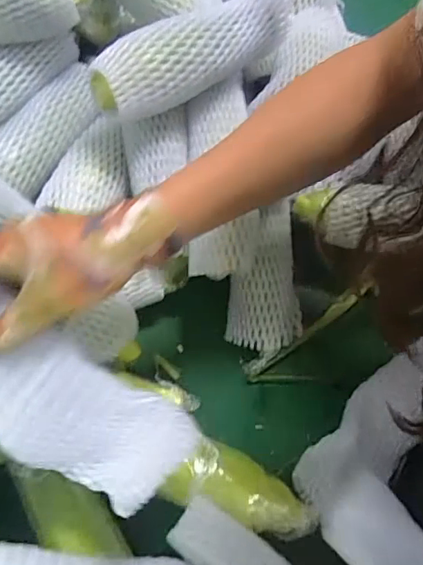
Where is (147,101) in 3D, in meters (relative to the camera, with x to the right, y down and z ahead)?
(-0.054, -0.156, 0.384)

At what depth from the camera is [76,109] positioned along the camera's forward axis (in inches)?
17.62

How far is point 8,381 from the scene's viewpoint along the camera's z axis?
1.027 ft

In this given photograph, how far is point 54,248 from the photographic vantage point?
27.7 cm

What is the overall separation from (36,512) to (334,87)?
408 millimetres

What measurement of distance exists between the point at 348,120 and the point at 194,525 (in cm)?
33.8

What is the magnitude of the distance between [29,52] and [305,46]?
0.285m

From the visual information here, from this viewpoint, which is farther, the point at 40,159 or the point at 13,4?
the point at 40,159

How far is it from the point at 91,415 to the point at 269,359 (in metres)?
0.214

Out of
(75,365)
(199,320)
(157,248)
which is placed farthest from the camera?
(199,320)

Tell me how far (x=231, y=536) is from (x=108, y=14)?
0.507 meters

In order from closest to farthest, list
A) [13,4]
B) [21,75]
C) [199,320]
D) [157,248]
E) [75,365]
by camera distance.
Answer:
1. [157,248]
2. [75,365]
3. [13,4]
4. [21,75]
5. [199,320]

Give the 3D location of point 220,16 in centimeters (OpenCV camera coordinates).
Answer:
(0.9, -24.7, 40.5)

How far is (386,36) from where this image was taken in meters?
0.306

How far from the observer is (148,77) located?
0.376 m

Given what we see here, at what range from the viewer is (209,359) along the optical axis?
0.515 metres

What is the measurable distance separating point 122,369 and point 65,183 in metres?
0.175

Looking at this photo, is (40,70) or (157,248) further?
(40,70)

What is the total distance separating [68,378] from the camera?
1.071 ft

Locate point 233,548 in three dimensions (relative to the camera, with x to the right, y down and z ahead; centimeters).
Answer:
(1.7, 20.2, 40.6)

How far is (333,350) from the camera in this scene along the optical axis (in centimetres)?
56.8

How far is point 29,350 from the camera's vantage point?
12.48 inches

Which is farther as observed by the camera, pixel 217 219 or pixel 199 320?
pixel 199 320
